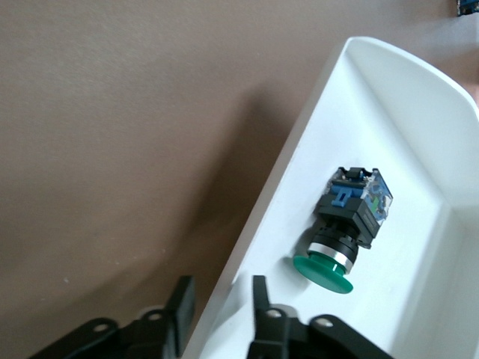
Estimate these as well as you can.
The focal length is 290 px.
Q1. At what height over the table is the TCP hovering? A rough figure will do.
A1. roughly 0.07 meters

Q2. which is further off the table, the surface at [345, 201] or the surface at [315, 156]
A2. the surface at [345, 201]

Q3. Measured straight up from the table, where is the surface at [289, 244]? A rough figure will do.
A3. roughly 0.08 meters

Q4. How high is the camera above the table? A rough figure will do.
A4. roughly 0.20 meters

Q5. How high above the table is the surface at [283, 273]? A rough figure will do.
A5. roughly 0.08 meters

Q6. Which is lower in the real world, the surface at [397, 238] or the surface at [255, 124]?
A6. the surface at [255, 124]

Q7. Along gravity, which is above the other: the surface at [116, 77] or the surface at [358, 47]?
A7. the surface at [358, 47]

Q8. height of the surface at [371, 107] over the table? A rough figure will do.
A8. roughly 0.08 meters

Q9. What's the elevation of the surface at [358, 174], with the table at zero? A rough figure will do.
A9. roughly 0.10 meters

